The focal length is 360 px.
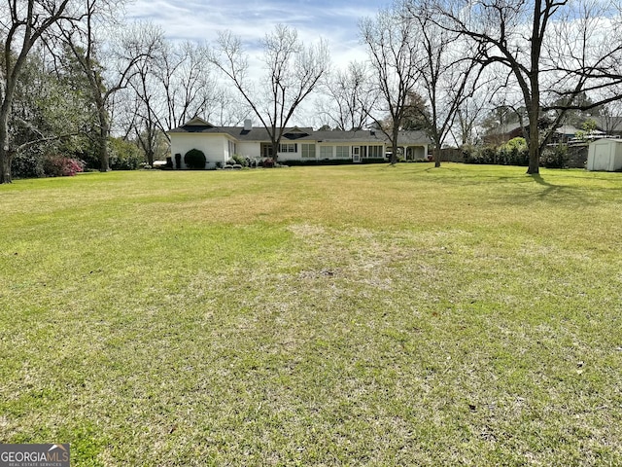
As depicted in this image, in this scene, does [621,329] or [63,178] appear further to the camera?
[63,178]

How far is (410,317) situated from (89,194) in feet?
40.4

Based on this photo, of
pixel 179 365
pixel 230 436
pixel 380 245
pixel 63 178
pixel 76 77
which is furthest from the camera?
pixel 76 77

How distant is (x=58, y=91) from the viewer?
20281 mm

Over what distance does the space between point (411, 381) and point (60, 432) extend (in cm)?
197

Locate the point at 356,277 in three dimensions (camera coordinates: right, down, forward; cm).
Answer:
(52, 51, 407)

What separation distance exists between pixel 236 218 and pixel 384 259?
12.7 feet

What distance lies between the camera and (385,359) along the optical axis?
2.49m

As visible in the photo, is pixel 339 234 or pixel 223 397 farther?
pixel 339 234

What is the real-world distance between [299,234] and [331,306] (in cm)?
284

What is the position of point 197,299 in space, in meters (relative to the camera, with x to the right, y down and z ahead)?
(-1.11, 0.64, 3.50)

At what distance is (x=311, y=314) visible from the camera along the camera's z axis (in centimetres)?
318

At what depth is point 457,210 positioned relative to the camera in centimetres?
839

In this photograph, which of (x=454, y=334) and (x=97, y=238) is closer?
(x=454, y=334)

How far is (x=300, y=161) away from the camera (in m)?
44.0

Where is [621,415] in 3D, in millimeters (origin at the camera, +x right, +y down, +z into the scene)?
(1686, 990, 1938)

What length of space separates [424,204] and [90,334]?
816cm

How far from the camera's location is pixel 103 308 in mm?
3271

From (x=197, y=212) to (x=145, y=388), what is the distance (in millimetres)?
6447

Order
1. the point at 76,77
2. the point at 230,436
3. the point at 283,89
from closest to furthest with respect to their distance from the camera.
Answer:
1. the point at 230,436
2. the point at 76,77
3. the point at 283,89

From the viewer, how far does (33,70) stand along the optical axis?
2020cm

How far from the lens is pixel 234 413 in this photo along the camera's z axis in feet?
6.55

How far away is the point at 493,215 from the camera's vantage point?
25.0 ft
